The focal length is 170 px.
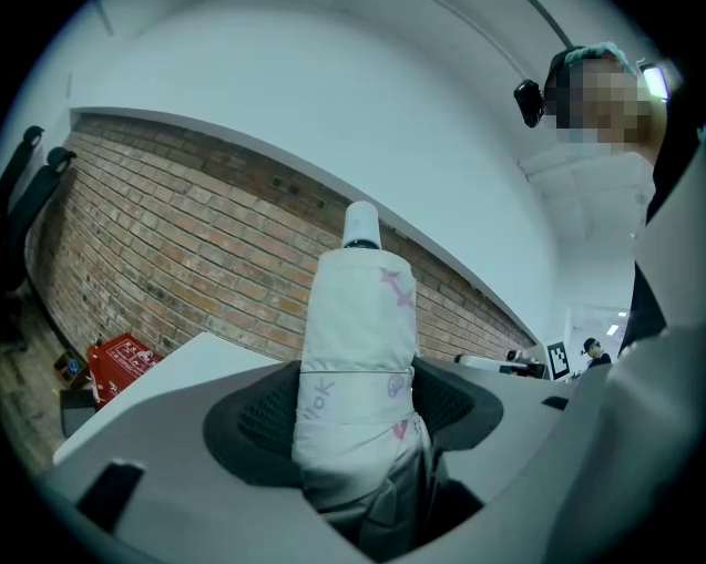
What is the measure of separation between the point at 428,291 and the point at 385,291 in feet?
2.583

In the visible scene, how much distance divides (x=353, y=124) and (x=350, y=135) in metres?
0.059

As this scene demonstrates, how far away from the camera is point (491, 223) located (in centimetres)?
73.5

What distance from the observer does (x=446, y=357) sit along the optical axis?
854mm

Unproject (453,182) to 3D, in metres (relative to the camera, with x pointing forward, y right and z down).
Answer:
(0.629, 0.462, -0.456)

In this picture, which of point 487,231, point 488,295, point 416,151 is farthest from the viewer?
point 488,295

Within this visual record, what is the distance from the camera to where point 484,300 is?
94.8 centimetres

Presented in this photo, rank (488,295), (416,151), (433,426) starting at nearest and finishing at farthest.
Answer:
(433,426), (416,151), (488,295)

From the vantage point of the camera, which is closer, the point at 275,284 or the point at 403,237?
the point at 275,284

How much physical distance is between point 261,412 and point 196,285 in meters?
0.673

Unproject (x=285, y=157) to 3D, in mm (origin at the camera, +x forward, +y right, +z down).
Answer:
(454, -223, -410)

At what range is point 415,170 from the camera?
1.839ft

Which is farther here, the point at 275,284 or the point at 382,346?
the point at 275,284

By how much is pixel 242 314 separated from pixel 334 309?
60.5 centimetres

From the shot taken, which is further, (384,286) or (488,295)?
(488,295)

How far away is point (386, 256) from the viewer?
8.6cm

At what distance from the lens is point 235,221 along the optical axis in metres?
0.503

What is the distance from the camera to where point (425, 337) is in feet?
2.586

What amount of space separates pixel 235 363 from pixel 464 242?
1005 mm

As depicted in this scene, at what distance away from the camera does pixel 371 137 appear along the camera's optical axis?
19.54 inches

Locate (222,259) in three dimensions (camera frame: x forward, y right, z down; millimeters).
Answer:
(498, -460, -77)

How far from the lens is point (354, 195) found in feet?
1.780
